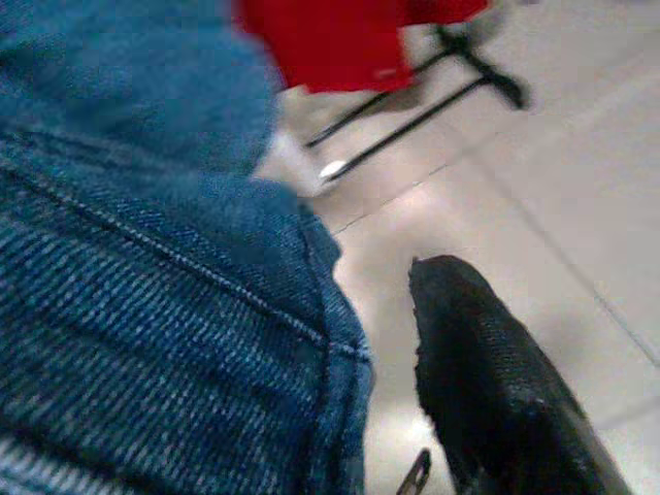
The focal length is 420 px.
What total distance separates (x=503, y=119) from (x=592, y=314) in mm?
415

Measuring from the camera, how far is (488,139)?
84.6 centimetres

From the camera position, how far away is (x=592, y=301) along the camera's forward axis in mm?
676

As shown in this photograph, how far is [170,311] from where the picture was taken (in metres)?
0.066

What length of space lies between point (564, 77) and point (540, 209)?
295 millimetres

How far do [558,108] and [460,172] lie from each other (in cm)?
22.8

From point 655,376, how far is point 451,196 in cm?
43.4

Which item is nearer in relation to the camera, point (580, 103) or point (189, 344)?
point (189, 344)

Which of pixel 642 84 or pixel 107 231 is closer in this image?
pixel 107 231

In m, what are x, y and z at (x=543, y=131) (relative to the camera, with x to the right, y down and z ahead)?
(0.424, -0.220, 0.817)

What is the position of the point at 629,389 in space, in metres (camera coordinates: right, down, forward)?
(0.443, 0.215, 0.612)

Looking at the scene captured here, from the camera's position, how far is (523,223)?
770 mm

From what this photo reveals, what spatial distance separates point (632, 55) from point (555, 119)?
0.647 ft

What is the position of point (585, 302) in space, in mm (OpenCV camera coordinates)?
(420, 97, 680)

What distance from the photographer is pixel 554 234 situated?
29.22 inches

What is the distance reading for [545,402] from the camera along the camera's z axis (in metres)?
0.059

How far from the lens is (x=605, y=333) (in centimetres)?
65.1

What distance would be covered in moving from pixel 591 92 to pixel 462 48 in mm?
271

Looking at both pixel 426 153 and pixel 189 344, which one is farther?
pixel 426 153

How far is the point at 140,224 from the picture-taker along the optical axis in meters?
0.069

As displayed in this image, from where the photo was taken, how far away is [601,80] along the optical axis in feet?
2.687
